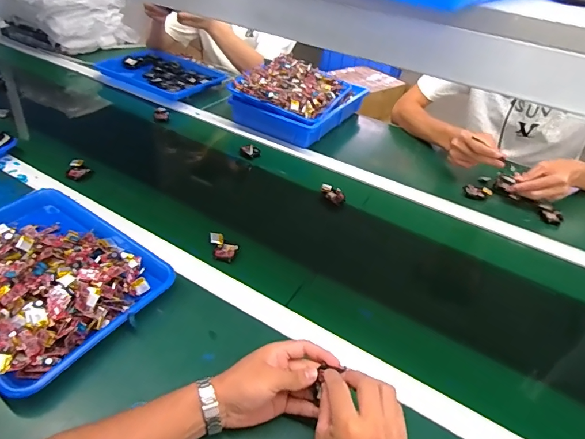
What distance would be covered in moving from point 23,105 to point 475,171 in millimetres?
1482

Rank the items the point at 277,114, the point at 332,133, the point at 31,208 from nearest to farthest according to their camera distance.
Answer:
the point at 31,208, the point at 277,114, the point at 332,133

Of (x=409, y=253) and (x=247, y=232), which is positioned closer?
(x=409, y=253)

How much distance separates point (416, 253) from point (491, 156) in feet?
1.33

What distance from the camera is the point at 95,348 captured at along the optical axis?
472mm

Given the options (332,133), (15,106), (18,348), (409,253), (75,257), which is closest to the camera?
(18,348)

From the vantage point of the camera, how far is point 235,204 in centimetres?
160.9

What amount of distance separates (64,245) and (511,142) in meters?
1.03

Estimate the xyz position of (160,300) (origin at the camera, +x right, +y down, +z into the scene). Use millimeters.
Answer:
(-181, 111, 546)

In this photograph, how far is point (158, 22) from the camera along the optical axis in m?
1.10

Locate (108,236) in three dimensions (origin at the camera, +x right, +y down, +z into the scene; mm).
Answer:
(-286, 26, 609)

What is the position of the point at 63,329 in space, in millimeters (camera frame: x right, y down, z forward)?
(-276, 133, 469)

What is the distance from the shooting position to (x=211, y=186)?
162.1 centimetres

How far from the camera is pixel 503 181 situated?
0.86m

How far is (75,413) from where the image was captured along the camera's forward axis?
1.535 feet

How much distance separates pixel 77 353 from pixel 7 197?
0.42 metres

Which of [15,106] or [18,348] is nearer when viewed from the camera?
[18,348]

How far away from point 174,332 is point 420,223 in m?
0.82

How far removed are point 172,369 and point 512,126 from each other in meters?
0.95

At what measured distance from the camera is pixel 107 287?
1.737 feet

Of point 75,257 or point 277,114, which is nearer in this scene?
point 75,257

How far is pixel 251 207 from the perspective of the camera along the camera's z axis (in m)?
1.58

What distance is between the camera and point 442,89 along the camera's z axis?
1072mm
